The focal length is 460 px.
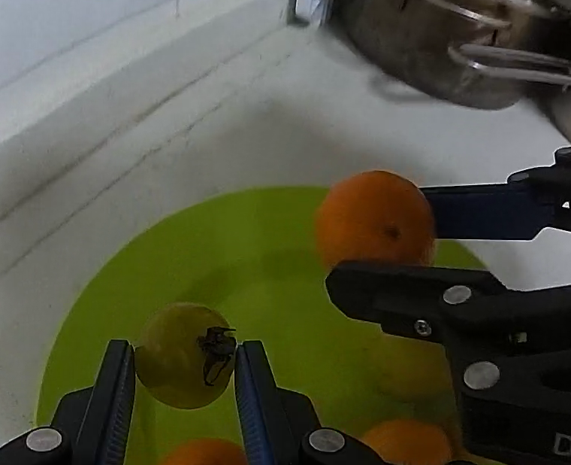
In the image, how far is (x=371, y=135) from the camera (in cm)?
29.9

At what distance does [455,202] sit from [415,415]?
0.298ft

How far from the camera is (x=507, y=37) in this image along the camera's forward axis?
0.927ft

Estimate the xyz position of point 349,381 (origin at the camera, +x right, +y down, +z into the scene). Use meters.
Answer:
(0.029, 0.062, 0.188)

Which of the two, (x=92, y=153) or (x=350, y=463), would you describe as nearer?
(x=350, y=463)

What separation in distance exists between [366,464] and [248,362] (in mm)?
42

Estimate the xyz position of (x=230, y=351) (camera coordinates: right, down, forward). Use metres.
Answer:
(-0.013, 0.030, 0.114)

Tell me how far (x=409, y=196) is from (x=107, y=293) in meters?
0.122

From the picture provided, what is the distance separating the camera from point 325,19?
385mm

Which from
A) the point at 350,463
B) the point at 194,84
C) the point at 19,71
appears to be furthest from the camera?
the point at 194,84

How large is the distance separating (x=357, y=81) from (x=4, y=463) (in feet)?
1.099

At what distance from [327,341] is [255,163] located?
116mm

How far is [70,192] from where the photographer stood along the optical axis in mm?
231

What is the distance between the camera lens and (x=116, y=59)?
0.238 m

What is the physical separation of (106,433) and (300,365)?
4.84 inches

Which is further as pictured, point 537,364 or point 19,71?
point 19,71

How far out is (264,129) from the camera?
0.938 ft

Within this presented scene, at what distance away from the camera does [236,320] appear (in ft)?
0.642

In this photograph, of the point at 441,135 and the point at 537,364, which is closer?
the point at 537,364

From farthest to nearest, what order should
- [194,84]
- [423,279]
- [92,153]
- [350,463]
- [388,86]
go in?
[388,86], [194,84], [92,153], [423,279], [350,463]

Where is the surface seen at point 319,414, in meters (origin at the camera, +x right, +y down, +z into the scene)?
(0.016, 0.073, 0.177)

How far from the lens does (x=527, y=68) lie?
0.899 ft

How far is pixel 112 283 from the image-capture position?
179mm
